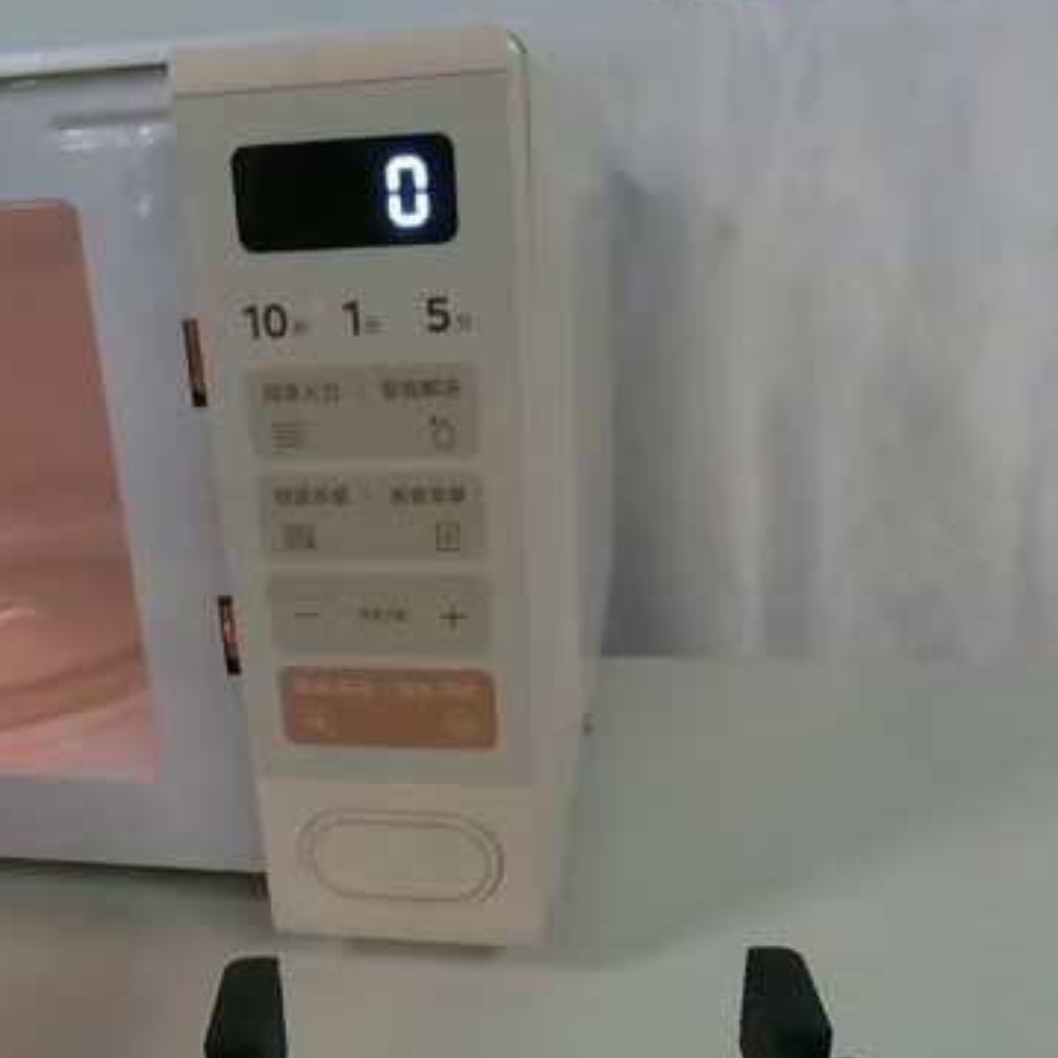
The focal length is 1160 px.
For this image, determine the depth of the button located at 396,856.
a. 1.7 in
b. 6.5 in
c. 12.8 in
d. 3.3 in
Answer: c
